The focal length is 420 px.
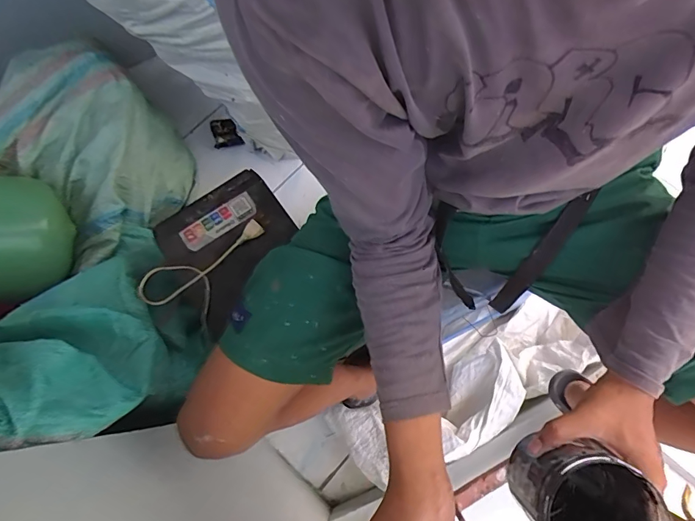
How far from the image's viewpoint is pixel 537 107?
301 mm

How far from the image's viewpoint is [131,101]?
1.00 m

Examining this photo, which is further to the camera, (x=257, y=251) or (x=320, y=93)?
(x=257, y=251)

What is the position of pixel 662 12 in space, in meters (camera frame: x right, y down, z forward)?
(0.170, -0.134, 0.214)

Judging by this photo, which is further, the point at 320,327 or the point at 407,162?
the point at 320,327

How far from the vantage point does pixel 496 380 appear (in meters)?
0.89

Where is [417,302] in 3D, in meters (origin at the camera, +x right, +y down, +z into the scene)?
(0.070, 0.042, 0.413)

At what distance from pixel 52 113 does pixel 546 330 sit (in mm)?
1207

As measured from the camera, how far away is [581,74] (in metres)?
0.26

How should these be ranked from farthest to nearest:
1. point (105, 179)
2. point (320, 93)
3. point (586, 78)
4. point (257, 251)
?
point (105, 179) > point (257, 251) > point (586, 78) > point (320, 93)

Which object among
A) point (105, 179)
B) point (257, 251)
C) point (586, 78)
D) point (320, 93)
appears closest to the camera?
point (320, 93)

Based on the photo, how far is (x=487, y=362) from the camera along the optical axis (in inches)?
36.29

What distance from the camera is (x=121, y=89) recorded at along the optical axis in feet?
3.28

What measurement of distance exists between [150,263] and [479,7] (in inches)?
33.89

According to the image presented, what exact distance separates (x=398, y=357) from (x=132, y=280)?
1.853 ft

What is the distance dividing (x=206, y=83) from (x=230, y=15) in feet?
2.82

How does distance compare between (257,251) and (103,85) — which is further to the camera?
(103,85)

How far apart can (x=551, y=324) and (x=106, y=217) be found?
1028 mm

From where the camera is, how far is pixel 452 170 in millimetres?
407

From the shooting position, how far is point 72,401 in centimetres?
50.4

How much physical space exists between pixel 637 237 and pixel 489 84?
1.003 ft

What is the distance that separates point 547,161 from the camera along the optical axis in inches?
13.02

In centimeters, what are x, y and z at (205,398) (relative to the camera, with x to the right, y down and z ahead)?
(-15.2, 15.0, 47.2)
